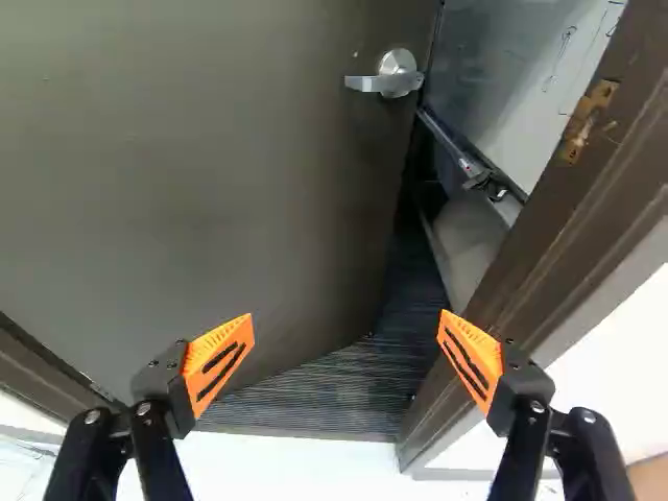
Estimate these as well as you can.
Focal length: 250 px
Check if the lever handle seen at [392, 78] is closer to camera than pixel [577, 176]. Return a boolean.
False

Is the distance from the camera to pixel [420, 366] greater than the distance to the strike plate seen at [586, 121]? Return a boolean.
True

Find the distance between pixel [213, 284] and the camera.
63.2 cm.

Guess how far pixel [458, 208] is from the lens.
155.1 cm.

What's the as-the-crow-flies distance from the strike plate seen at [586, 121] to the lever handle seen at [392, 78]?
34.5 cm.

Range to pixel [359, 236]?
74.6 cm.

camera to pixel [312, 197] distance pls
60.1 cm.

